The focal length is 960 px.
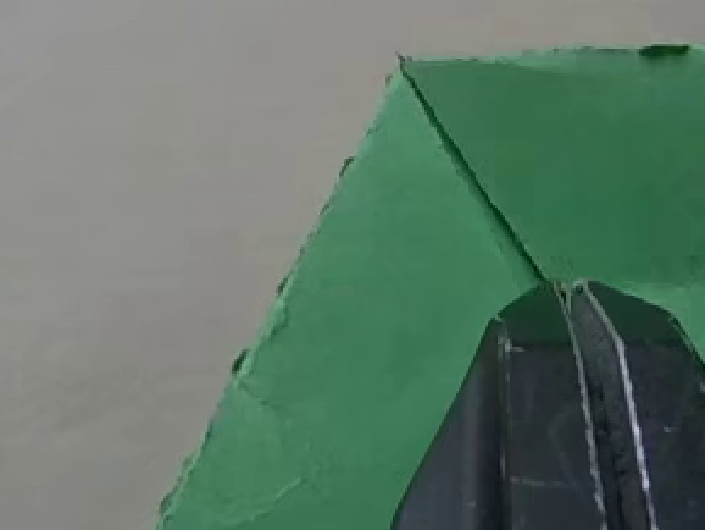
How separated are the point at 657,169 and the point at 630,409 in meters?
0.050

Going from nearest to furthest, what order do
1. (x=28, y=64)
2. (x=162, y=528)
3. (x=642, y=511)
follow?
(x=642, y=511)
(x=162, y=528)
(x=28, y=64)

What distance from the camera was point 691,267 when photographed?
106 millimetres

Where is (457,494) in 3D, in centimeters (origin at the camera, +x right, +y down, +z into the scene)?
(0.7, 1.6, 6.6)

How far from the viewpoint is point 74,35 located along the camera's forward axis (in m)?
0.145

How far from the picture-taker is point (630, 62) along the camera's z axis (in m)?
0.118

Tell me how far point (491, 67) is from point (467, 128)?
11 mm

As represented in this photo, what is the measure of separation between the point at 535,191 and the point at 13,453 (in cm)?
6.3

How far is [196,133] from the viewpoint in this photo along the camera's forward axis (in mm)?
135

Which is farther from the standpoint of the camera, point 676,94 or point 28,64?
point 28,64

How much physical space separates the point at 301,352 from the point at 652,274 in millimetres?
40

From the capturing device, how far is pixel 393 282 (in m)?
0.110

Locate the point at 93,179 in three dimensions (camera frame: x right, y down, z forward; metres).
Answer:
(-0.032, -0.011, 0.127)

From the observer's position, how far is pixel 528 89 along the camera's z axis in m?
0.120

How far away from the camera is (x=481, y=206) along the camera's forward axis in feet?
0.371

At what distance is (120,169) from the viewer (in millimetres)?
129

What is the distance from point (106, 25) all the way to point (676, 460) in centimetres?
11.3

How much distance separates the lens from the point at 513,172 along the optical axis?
11.4cm

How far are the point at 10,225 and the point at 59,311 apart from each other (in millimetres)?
15

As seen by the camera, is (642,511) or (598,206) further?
(598,206)

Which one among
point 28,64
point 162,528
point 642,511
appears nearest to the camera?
point 642,511

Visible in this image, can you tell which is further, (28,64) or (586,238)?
(28,64)

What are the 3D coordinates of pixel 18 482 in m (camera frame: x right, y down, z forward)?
(-0.032, 0.021, 0.099)
